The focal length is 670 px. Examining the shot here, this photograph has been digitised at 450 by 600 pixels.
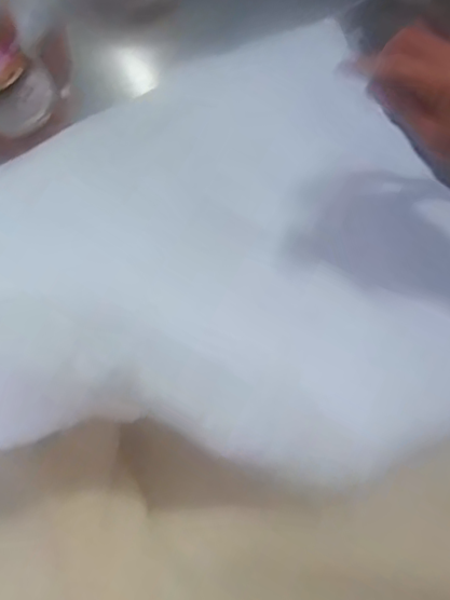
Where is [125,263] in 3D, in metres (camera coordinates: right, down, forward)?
(-0.110, -0.041, 0.737)

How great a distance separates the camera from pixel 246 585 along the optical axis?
644mm

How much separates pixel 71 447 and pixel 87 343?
0.115 m

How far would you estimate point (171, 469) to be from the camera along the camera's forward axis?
666mm

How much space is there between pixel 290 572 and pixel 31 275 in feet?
1.259

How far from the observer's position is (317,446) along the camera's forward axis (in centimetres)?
69.3

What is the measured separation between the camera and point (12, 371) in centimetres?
70.3

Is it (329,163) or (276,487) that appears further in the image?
(329,163)

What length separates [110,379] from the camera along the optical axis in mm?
719

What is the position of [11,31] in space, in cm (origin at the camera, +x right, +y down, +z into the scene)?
(-23.4, -29.1, 68.9)

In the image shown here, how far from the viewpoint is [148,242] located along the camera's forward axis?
2.423ft

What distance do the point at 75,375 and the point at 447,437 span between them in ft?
1.238

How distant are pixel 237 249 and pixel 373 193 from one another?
157mm

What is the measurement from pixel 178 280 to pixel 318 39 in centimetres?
35.6

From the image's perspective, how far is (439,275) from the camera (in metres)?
0.678

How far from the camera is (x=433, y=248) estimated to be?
685 millimetres

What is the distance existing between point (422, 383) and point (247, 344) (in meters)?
0.177

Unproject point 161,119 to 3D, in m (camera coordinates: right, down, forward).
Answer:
(-0.076, -0.213, 0.767)

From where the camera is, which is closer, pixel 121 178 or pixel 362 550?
pixel 362 550

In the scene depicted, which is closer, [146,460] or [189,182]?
[146,460]

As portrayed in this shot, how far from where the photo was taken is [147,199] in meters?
0.738
